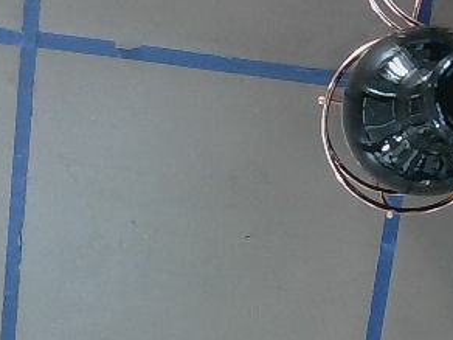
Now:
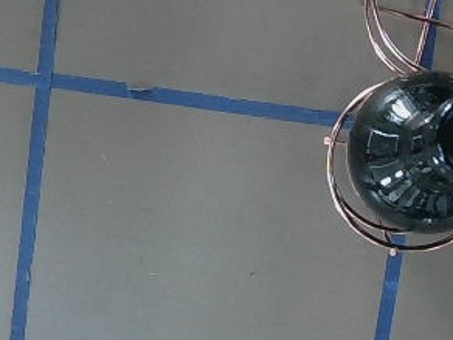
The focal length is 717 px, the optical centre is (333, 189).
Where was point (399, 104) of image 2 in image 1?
[396, 62]
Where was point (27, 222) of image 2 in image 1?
[16, 186]
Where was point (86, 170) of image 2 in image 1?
[75, 131]
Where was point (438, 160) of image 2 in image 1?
[436, 121]
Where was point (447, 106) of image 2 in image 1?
[446, 63]
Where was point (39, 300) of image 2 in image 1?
[31, 264]
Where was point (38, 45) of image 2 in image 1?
[21, 3]
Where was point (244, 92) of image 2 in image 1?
[236, 50]
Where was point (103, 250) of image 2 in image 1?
[95, 214]
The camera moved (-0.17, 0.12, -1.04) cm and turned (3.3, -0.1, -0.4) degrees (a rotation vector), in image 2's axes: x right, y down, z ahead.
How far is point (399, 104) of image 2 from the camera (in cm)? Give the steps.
In image 1: (396, 62)
Lens distortion: small
With the camera's turn undone = (396, 62) rotated by (-3.3, 0.1, 0.4) degrees = (397, 105)
Parallax in x = 397 − 399 = -2 px, too small to triangulate
Depth by eye ≈ 30.1 cm
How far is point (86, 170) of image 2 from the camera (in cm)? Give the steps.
In image 1: (75, 131)
Lens distortion: small
With the camera's turn undone = (75, 131) rotated by (-3.3, 0.1, 0.4) degrees = (77, 171)
Parallax in x = 77 − 86 = -9 px, too small to triangulate
Depth by eye ≈ 47.4 cm
